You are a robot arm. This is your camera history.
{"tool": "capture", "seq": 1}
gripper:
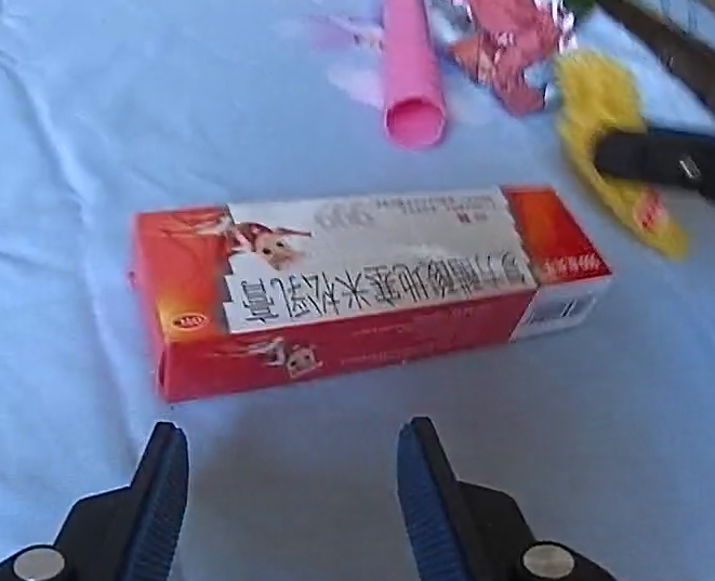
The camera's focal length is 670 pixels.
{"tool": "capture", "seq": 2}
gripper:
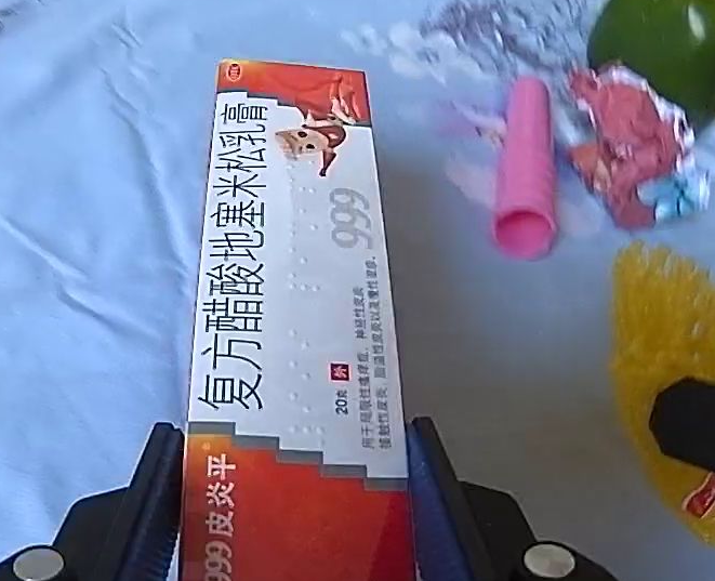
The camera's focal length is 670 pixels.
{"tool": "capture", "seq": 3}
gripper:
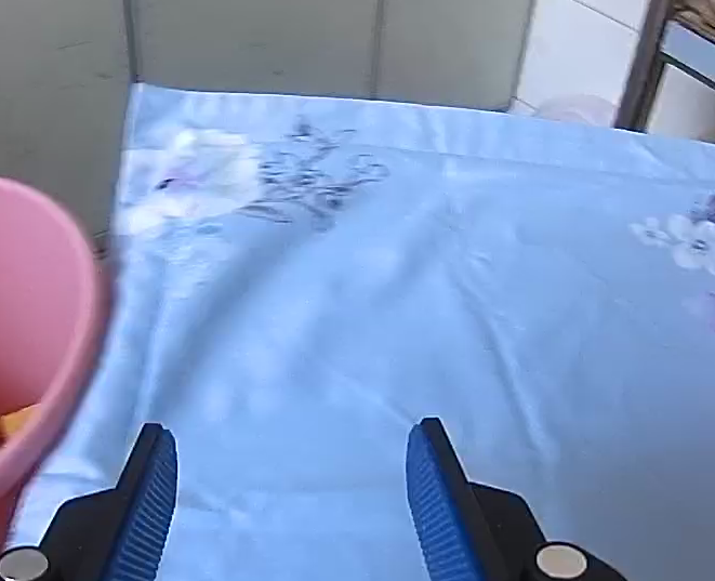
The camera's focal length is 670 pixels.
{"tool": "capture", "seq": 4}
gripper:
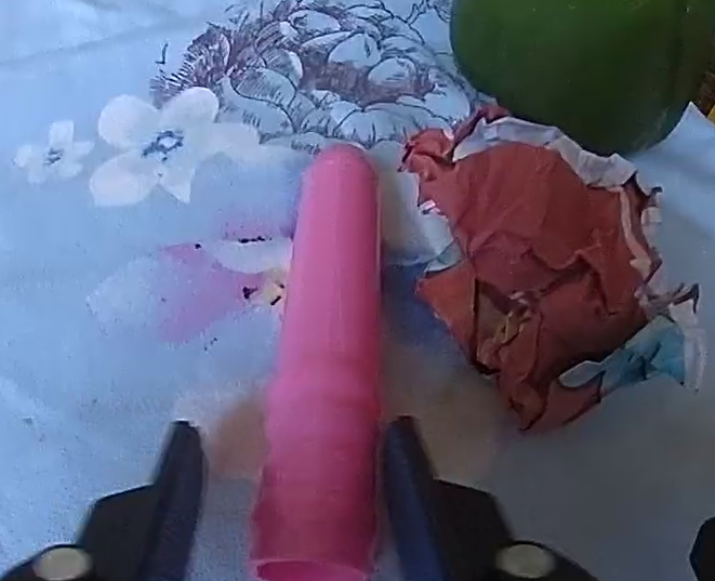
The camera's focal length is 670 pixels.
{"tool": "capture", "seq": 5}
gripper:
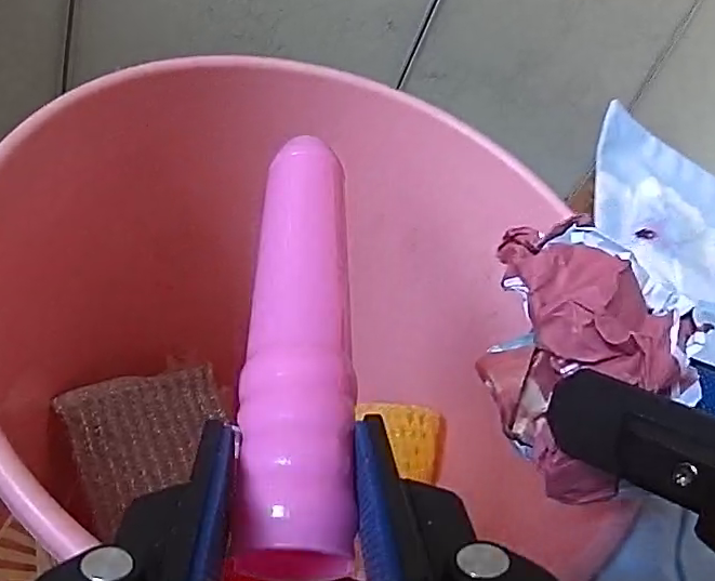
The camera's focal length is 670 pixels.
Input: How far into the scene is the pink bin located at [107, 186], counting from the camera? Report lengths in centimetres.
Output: The range from the camera to the pink bin located at [107, 186] is 24.2 centimetres.
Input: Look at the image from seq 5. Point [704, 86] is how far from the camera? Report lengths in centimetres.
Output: The range from the camera to point [704, 86] is 94.3 centimetres.
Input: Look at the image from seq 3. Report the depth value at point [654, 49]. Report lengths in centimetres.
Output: From the look of it, point [654, 49] is 59.8 centimetres from the camera.
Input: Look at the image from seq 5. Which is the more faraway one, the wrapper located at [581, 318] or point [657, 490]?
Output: For the wrapper located at [581, 318] versus point [657, 490], the deeper object is the wrapper located at [581, 318].
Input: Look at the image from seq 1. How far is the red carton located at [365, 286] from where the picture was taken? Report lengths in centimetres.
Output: Looking through the camera, the red carton located at [365, 286] is about 16.5 centimetres away.
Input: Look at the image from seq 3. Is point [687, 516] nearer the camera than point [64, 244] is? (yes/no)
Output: yes
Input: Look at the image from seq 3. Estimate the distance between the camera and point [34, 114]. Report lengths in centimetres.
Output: Point [34, 114] appears at a camera distance of 73.0 centimetres.
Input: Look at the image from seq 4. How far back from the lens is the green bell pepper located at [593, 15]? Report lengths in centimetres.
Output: The scene depth at the green bell pepper located at [593, 15] is 17.0 centimetres.
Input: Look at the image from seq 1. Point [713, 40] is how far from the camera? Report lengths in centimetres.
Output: Point [713, 40] appears at a camera distance of 46.8 centimetres.
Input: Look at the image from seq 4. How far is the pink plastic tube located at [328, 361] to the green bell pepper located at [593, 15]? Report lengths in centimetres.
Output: The green bell pepper located at [593, 15] lies at a distance from the pink plastic tube located at [328, 361] of about 12.3 centimetres.
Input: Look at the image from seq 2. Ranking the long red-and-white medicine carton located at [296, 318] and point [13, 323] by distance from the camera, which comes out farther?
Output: Of the pair the long red-and-white medicine carton located at [296, 318] and point [13, 323], the one farther out is point [13, 323].
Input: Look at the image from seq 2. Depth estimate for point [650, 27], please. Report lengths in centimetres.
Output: In camera coordinates, point [650, 27] has a depth of 30.9 centimetres.
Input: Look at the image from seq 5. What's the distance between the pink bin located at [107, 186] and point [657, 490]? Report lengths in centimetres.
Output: Taking depth into account, the pink bin located at [107, 186] and point [657, 490] are 21.3 centimetres apart.
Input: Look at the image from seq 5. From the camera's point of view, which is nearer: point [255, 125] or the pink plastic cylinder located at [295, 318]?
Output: In the depth comparison of point [255, 125] and the pink plastic cylinder located at [295, 318], the closer one is the pink plastic cylinder located at [295, 318].
